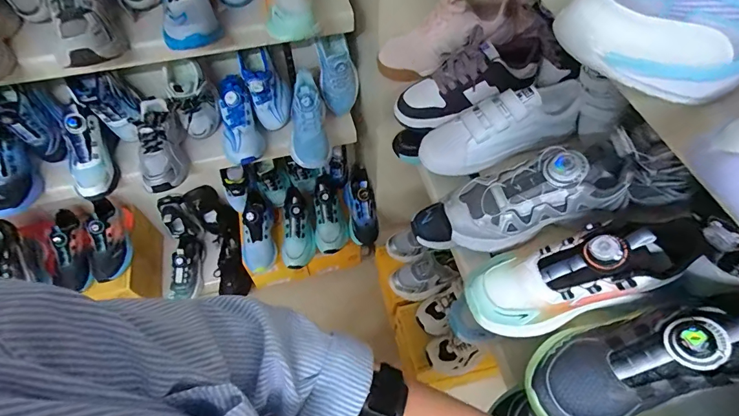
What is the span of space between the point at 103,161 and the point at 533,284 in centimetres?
94.0

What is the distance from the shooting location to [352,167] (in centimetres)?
127.1

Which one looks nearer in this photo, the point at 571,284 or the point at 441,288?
the point at 571,284

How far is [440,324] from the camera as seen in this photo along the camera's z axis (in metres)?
1.047

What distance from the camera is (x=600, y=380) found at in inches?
14.74

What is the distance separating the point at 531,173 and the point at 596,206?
3.49 inches

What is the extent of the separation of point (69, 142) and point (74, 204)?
423 mm

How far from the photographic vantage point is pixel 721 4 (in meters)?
0.222

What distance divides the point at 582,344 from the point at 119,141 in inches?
43.63

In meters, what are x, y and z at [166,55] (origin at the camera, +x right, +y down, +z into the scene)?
(-0.373, -0.280, 0.712)

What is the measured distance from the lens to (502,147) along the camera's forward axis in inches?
21.88

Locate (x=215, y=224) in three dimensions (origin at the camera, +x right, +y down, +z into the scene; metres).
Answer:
(-0.544, 0.059, 1.374)

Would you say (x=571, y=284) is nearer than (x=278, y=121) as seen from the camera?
Yes

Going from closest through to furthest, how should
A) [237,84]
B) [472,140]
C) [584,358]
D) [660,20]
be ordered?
[660,20], [584,358], [472,140], [237,84]

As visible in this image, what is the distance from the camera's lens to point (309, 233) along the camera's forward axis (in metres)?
1.186

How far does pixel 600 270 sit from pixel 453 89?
0.317 meters

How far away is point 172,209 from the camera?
4.300ft

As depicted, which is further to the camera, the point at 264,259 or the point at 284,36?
the point at 264,259

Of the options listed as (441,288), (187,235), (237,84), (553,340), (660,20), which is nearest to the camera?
(660,20)

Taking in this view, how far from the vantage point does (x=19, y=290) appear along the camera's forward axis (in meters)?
0.182

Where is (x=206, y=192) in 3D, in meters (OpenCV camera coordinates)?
(-0.548, -0.053, 1.307)

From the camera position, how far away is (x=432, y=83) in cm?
59.3

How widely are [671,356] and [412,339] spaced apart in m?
0.780
